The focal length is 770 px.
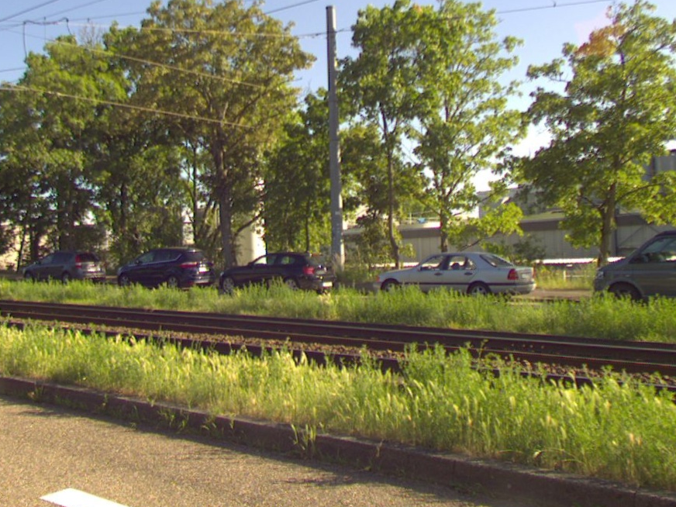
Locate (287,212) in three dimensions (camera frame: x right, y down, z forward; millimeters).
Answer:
(-2680, -2085, 40500)

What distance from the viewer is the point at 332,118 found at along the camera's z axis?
31.7 metres

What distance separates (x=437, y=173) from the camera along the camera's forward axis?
106ft

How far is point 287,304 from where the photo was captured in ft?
51.9

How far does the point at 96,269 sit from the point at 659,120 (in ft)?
72.3

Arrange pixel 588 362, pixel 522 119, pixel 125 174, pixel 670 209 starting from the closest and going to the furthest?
pixel 588 362 → pixel 670 209 → pixel 522 119 → pixel 125 174

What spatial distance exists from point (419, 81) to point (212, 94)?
31.4 feet

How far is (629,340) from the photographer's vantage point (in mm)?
11774

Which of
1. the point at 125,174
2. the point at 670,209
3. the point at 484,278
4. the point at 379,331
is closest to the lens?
the point at 379,331

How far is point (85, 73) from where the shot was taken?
42.6 metres

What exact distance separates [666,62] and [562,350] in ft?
64.6

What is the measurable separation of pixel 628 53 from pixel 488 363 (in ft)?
86.4

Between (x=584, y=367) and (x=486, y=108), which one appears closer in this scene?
(x=584, y=367)

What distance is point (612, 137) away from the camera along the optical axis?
96.0ft

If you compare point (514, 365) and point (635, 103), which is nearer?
point (514, 365)

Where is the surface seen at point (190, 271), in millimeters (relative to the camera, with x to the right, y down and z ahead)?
(-5403, 653, 27683)

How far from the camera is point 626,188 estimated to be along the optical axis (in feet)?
97.4

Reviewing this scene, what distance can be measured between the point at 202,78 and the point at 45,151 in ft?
35.6

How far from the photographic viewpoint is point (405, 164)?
34862 millimetres

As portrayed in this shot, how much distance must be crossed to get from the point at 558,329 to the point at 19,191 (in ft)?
141

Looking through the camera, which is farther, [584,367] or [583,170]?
[583,170]

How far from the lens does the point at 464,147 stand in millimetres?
35335

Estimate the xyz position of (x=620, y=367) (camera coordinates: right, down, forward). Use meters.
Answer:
(3.27, 1.29, 9.66)
